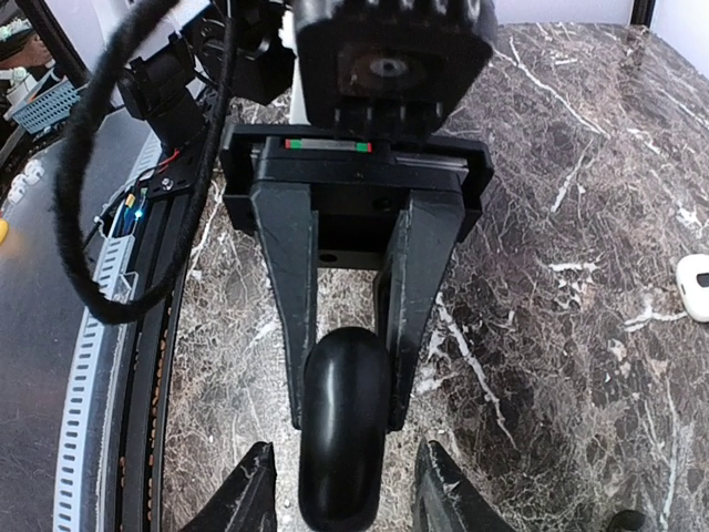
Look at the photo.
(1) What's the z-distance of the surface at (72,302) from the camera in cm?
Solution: 34
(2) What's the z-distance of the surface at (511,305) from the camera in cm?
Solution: 24
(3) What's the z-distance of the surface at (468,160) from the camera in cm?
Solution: 13
